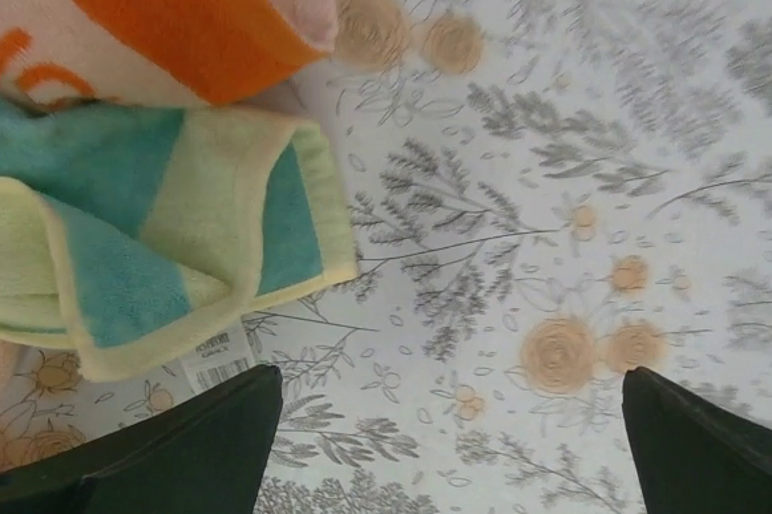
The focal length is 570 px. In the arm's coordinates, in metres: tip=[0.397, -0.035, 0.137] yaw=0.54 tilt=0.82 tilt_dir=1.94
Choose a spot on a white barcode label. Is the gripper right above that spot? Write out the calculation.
White barcode label: pixel (221, 357)
Going straight down, the gripper lands at: (408, 325)
Offset right in the image: about -0.087 m
Offset up in the image: about -0.013 m
Image right, in the arm's axes = (cos(yaw), sin(yaw)) = (cos(0.54), sin(0.54)) = (0.858, 0.514)
Image up, in the arm's axes = (-sin(yaw), cos(yaw)) = (-0.514, 0.858)
Move = offset right * image right + offset up * image up = -0.087 * (0.858, 0.514) + (-0.013) * (-0.514, 0.858) = (-0.068, -0.056) m
Goal = tip + move = (0.397, -0.035) + (-0.068, -0.056) = (0.329, -0.091) m
Length of the move = sqrt((-0.068)^2 + (-0.056)^2) = 0.088 m
Lined up (within 0.02 m)? 0.088 >= 0.02, so no
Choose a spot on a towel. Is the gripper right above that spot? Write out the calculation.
Towel: pixel (108, 225)
Going straight down, the gripper lands at: (408, 325)
Offset right in the image: about -0.124 m
Offset up in the image: about 0.046 m
Image right, in the arm's axes = (cos(yaw), sin(yaw)) = (cos(0.54), sin(0.54)) = (0.858, 0.514)
Image up, in the arm's axes = (-sin(yaw), cos(yaw)) = (-0.514, 0.858)
Move = offset right * image right + offset up * image up = -0.124 * (0.858, 0.514) + 0.046 * (-0.514, 0.858) = (-0.130, -0.024) m
Goal = tip + move = (0.397, -0.035) + (-0.130, -0.024) = (0.267, -0.059) m
Length of the move = sqrt((-0.130)^2 + (-0.024)^2) = 0.132 m
Lined up (within 0.02 m)? 0.132 >= 0.02, so no
